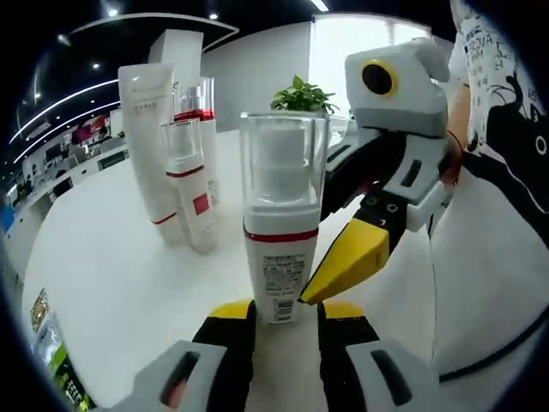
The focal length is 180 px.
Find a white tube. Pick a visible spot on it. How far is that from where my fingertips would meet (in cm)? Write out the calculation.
Where the fingertips would meet: pixel (279, 285), depth ~ 12.4 cm
White tube: pixel (283, 143), depth ~ 5.1 cm
Ahead = object depth - fingertip depth = 5.1 - 12.4 = -7.3 cm
Right of the fingertips ~ 0.3 cm
Down from the fingertips ~ -7.2 cm
Distance = sqrt(ahead**2 + right**2 + down**2) = sqrt((-7.3)**2 + 0.3**2 + (-7.2)**2) = 10.3 cm
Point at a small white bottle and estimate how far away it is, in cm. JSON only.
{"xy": [185, 171], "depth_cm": 12.3}
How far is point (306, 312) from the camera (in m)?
0.116
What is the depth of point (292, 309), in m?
0.095
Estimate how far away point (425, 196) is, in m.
0.070
